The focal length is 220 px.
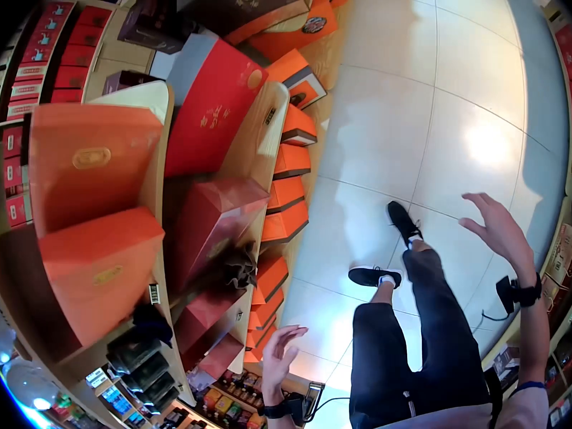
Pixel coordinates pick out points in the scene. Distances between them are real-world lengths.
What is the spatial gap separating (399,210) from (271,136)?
646mm

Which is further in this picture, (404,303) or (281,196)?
(404,303)

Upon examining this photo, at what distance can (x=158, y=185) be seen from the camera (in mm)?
339

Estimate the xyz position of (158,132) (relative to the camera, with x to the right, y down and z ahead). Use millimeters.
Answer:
(-213, -136, 303)

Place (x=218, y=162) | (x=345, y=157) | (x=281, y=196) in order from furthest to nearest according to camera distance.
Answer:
(x=345, y=157) → (x=281, y=196) → (x=218, y=162)

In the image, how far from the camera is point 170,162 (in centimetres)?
53.2

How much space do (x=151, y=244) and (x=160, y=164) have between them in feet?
0.46

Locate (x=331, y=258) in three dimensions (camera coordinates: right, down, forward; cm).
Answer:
(23.6, 22.7, 110.6)

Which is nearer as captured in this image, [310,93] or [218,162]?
[218,162]

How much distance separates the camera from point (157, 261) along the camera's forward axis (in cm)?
38.2

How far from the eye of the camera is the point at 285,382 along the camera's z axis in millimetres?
1500

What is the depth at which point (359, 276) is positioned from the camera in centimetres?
103.5

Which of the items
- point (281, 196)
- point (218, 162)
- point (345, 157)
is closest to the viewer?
point (218, 162)

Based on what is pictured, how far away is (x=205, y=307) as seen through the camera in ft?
1.98

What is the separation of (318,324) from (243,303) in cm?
64.3

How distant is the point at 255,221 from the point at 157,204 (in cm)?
38.2

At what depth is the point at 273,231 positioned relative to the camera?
756 millimetres

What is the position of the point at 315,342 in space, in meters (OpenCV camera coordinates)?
(0.189, 0.851, 1.274)

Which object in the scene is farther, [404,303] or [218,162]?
[404,303]

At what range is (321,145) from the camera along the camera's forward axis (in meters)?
0.94

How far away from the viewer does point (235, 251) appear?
27.10 inches

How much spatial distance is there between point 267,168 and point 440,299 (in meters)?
0.58

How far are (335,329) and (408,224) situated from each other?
81.4 cm
